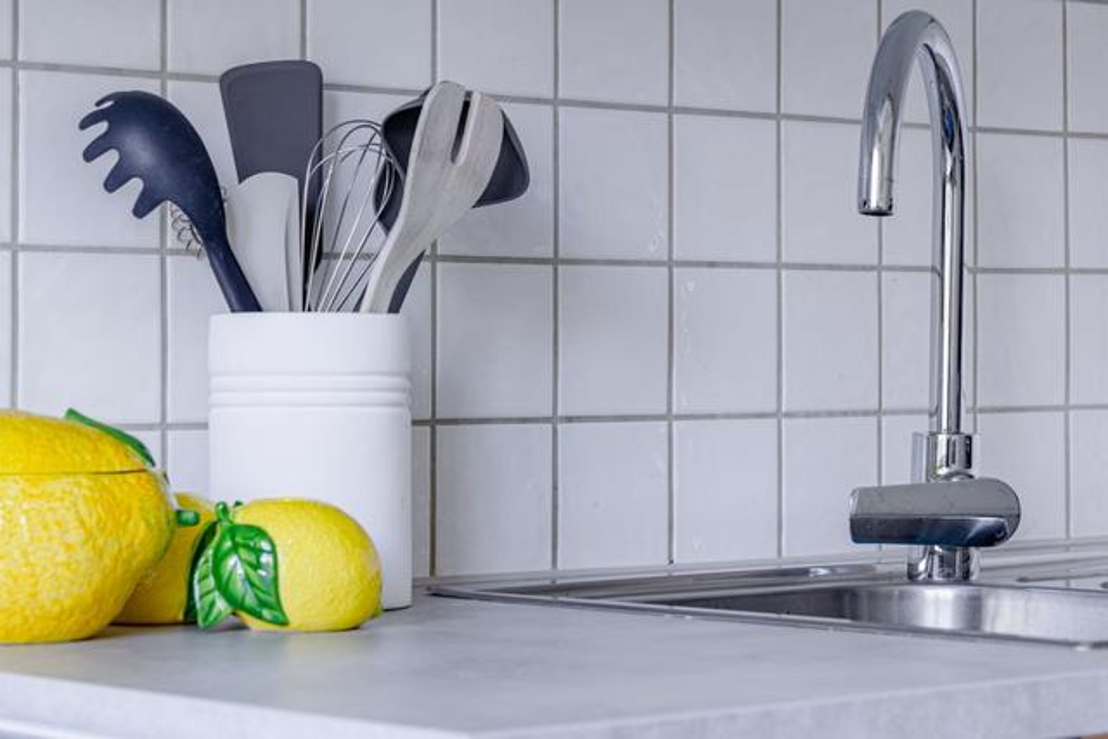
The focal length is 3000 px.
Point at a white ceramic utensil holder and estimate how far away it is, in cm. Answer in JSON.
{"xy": [315, 421], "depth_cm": 173.4}
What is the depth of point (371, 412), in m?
1.75
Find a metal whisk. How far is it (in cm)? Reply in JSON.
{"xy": [345, 213], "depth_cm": 194.1}
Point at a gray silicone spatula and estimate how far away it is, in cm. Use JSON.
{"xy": [276, 120], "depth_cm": 188.4}
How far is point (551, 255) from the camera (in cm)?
202.7
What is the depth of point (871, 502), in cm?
194.7
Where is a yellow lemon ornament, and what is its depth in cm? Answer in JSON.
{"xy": [288, 568], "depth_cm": 160.8}
